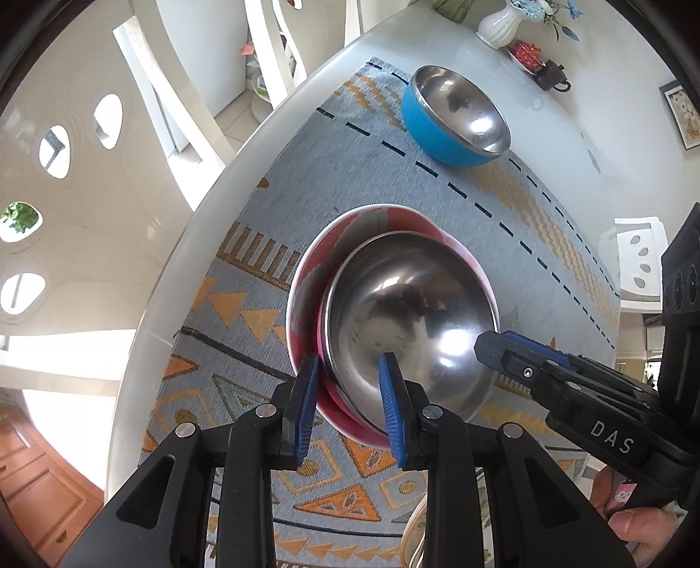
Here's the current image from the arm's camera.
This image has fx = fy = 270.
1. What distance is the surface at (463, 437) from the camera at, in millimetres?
63 millimetres
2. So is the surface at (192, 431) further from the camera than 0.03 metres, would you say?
Yes
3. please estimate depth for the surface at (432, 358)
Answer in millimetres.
152 millimetres
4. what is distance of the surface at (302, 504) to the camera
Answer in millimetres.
168 millimetres
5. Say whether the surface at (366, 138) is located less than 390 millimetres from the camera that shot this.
Yes
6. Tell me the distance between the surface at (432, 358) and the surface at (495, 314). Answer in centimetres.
5.2 centimetres
